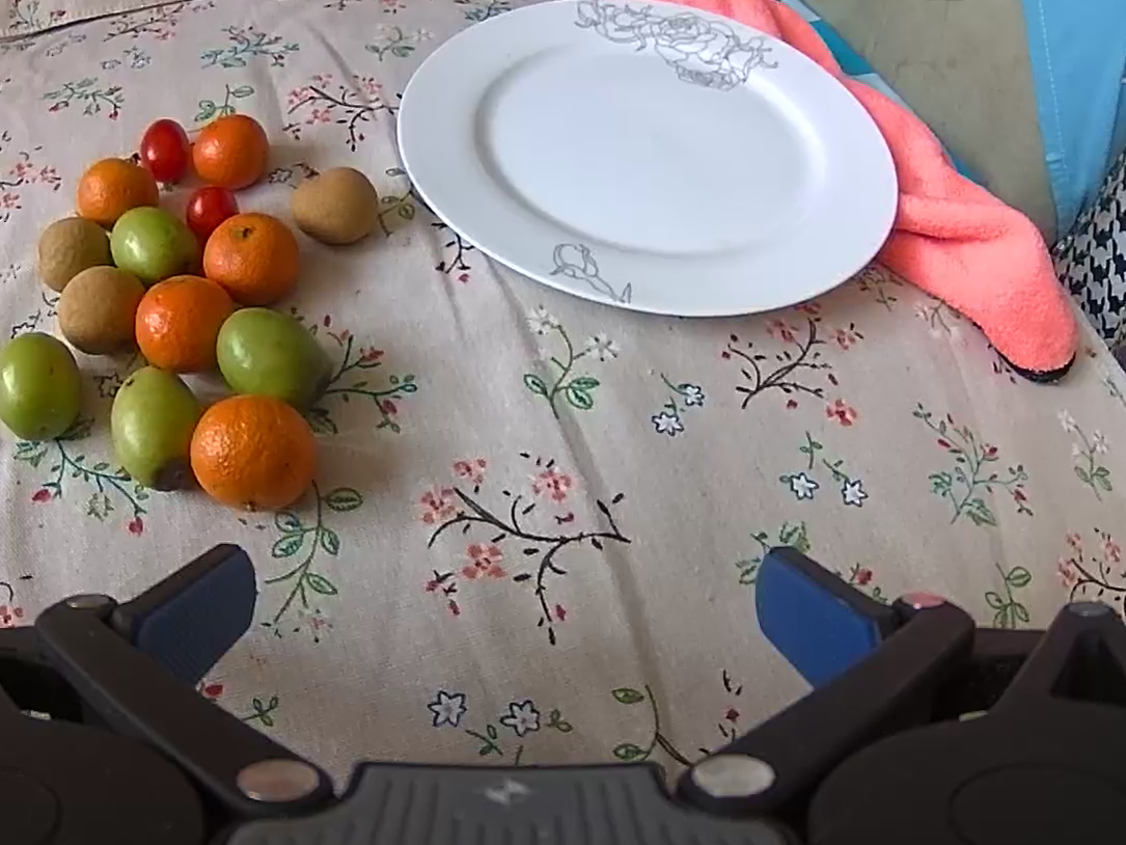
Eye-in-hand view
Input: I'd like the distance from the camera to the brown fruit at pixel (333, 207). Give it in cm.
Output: 24.7 cm or so.
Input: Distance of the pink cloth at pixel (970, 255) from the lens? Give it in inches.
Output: 10.6 in from the camera.
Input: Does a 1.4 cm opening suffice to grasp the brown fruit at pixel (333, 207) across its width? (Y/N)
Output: N.
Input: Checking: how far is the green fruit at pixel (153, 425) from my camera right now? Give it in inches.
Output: It's about 7.6 in away.
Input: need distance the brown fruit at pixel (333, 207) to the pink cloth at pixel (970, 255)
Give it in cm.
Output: About 24.5 cm, straight-line.
